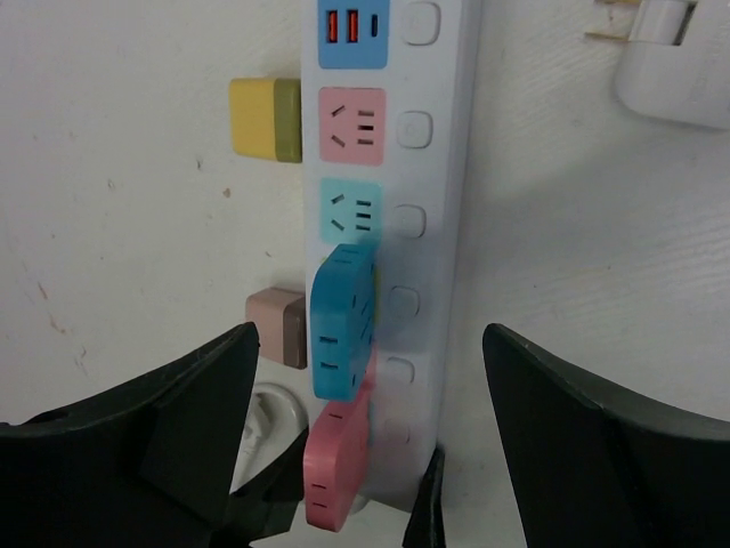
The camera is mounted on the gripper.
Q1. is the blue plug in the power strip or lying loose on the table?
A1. on the power strip

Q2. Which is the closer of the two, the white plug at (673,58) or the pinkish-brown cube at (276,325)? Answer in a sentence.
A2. It's the white plug.

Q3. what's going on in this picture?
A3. a gripper with black fingers is over a white power strip with colorful sockets and blue and pink plugs on it, with a yellow block, a pinkish-brown block and a white plug nearby on a pale surface.

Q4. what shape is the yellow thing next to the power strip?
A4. a rounded cube

